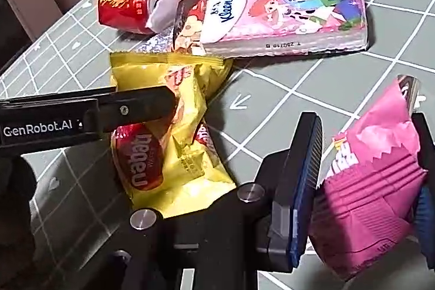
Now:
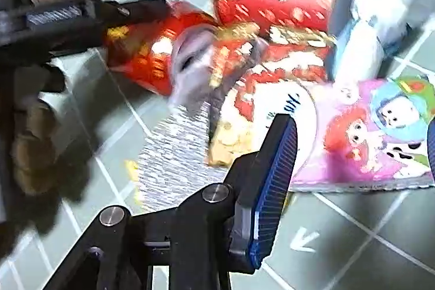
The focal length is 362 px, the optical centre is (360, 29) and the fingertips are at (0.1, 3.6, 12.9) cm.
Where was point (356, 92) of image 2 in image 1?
out of view
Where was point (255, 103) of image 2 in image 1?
[207, 7]
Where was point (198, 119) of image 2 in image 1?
[166, 37]
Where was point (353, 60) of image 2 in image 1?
out of view
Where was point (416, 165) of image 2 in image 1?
[311, 23]
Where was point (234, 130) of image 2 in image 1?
[192, 28]
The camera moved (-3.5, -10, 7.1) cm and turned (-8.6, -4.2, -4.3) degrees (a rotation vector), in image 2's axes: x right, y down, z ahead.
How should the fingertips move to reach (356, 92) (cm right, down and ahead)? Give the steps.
In image 1: out of view, so can't triangulate
Depth by eye ≈ 17.7 cm
Right of the camera = (x - centre x) * depth / focal length = (356 - 360) * 17.7 / 362 = -0.2 cm
Down from the camera = (y - centre y) * depth / focal length = (92 - 29) * 17.7 / 362 = 3.1 cm
From the fingertips = (right, down, depth) - fingertips = (-0.2, 3.1, 17.7) - (0.1, 3.6, 12.9) = (-0.3, -0.5, 4.8) cm
Between the fingers? no
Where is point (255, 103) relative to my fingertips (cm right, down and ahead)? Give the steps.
In image 1: (207, 7)
Lens distortion: large, but it has little effect on this depth
Corrected for the turn = (207, 7) rotated by (8.6, 4.2, 4.3) degrees = (238, -58)
Shift in y = -58 - 103 = -161 px
Pixels from centre = -58 - 29 = -87 px
Depth = (focal length * move down - pixels from centre * move ahead) / shift = (362 * (-10) - (-87) * 7.1) / (-161) = (-3620 - (-617.7)) / (-161) = -3002.3 / (-161) = 18.6 cm
Right of the camera ≈ -5.7 cm
Down from the camera ≈ 4.0 cm
From the fingertips = (right, down, depth) - fingertips = (-5.7, 4.0, 18.6) - (0.1, 3.6, 12.9) = (-5.8, 0.4, 5.7) cm
Between the fingers? no
